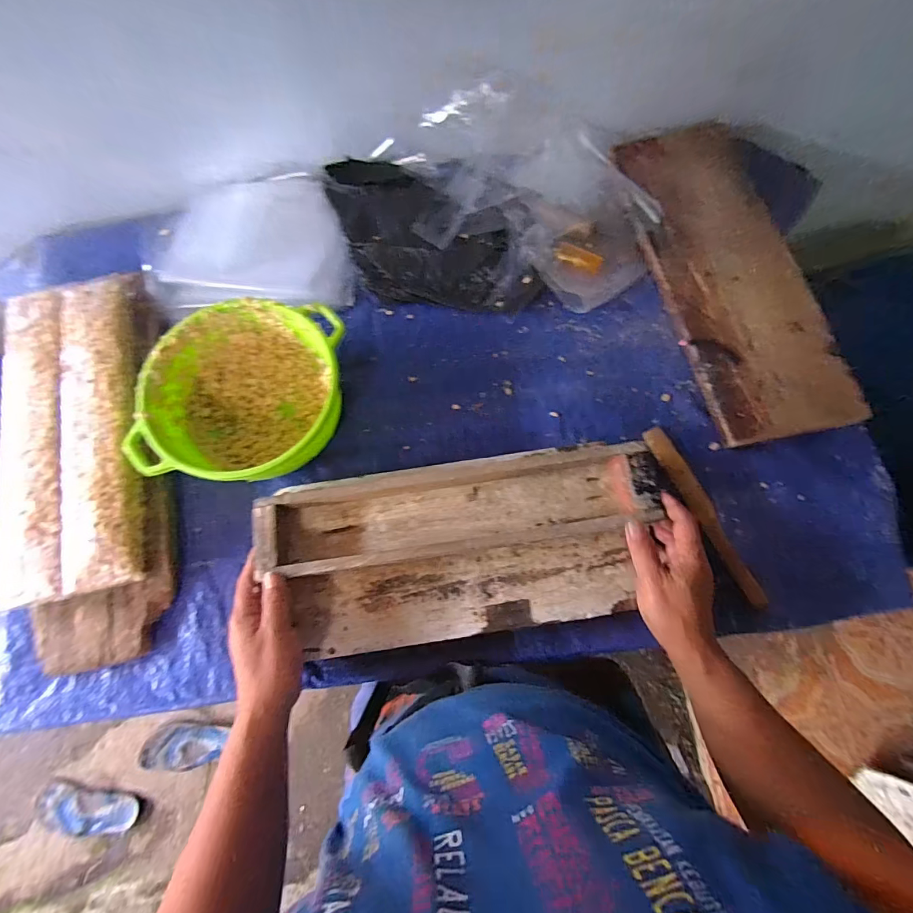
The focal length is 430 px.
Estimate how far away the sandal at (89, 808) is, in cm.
115.0
